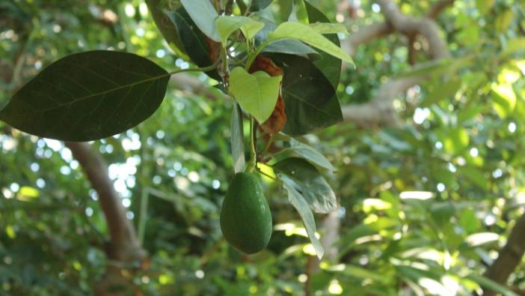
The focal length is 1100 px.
(1) What's the depth to the green avocado?
Solution: 111.5cm
(2) Find the distance between the surface at (46, 112) and the camera.
Solution: 113.4cm
(3) Find the real distance, not the image one, between the glossy green leaf located at (303, 213) and the green avocado located at (246, 214).
Solution: 5.9cm
(4) Could you estimate how far the glossy green leaf located at (303, 213) is from the camera?
Solution: 112.3cm
(5) How far is the surface at (256, 213) from me, looking through this camera?
Solution: 112.0cm
